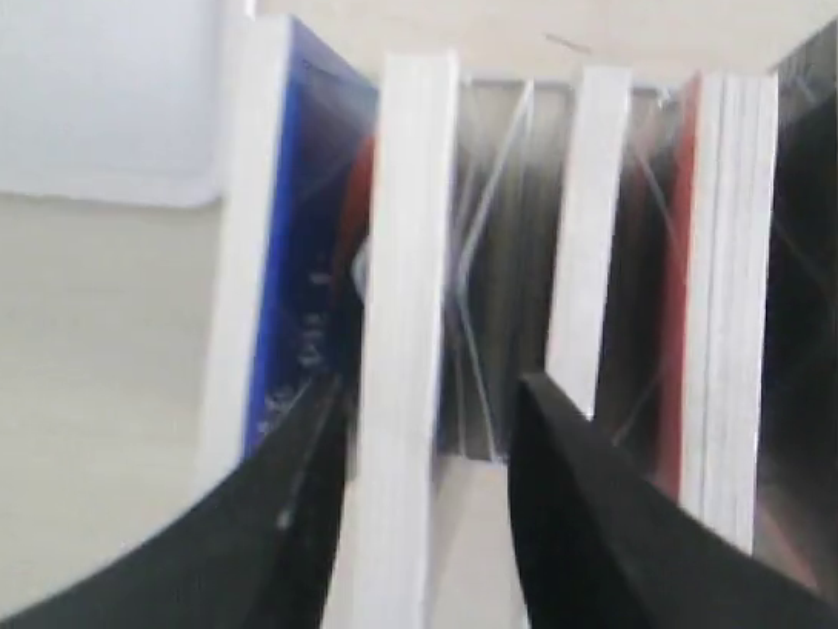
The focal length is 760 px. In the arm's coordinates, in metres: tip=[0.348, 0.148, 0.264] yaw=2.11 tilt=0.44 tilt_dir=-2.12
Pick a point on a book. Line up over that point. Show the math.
Book: pixel (288, 309)
Where the gripper would land: (536, 311)
Gap right in the image ≈ -0.055 m
Gap up in the image ≈ 0.012 m
Image right, in the arm's axes = (cos(yaw), sin(yaw)) = (cos(2.11), sin(2.11)) = (-0.513, 0.858)
Image up, in the arm's axes = (-sin(yaw), cos(yaw)) = (-0.858, -0.513)
Move = gap right * image right + gap up * image up = -0.055 * (-0.513, 0.858) + 0.012 * (-0.858, -0.513) = (0.018, -0.053) m
New position = tip + move = (0.348, 0.148) + (0.018, -0.053) = (0.366, 0.095) m
Length of the move = sqrt(0.018^2 + (-0.053)^2) = 0.056 m
Lined up to begin with (within 0.02 m)? 0.056 >= 0.02, so no
